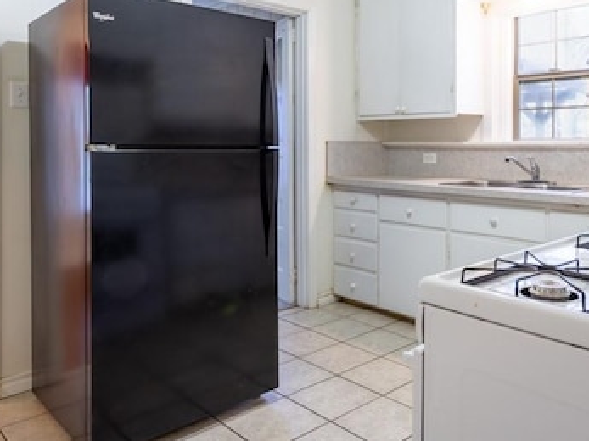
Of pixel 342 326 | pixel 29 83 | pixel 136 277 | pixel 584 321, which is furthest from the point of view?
pixel 342 326

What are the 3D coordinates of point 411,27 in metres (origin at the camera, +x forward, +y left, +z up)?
(3.41, -0.78, 1.28)

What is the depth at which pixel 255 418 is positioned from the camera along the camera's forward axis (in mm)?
2404

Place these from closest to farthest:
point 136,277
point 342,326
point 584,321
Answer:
point 584,321 < point 136,277 < point 342,326

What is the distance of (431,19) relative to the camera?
128 inches

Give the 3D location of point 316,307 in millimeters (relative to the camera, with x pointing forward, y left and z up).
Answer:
(3803, -169, -590)

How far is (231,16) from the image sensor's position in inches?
88.2

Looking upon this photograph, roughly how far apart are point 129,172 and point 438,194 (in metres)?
1.72

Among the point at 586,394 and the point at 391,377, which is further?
the point at 391,377

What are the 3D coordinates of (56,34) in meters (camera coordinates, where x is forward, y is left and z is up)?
(2.21, 0.91, 0.73)

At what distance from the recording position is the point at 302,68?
11.9ft

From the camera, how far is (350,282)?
375 cm

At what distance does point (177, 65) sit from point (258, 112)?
0.41 m

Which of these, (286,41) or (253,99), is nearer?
(253,99)

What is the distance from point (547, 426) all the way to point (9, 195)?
2.57 metres

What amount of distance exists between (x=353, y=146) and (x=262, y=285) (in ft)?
5.74

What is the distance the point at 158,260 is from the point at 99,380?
0.45 m

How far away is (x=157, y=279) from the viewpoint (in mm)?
2167

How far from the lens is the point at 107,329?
2.08m

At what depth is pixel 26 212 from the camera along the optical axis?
273 centimetres

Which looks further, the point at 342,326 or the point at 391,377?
the point at 342,326

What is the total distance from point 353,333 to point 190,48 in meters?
1.92

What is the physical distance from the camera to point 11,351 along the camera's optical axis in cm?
276
